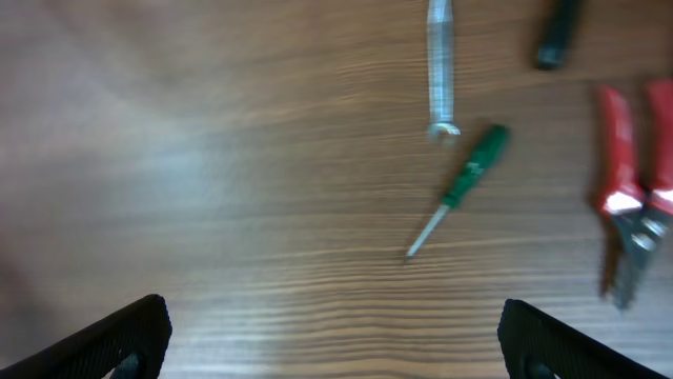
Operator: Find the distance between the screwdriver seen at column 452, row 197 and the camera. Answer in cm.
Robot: Estimated at 27.1 centimeters.
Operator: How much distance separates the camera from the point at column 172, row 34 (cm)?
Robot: I'd estimate 30.7 centimeters.
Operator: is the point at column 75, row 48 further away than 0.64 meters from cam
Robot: nope
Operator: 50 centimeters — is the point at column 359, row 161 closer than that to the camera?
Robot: yep
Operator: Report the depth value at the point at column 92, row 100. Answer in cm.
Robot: Approximately 32.5 centimeters.
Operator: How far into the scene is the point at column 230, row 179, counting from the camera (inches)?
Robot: I'd say 12.2 inches.
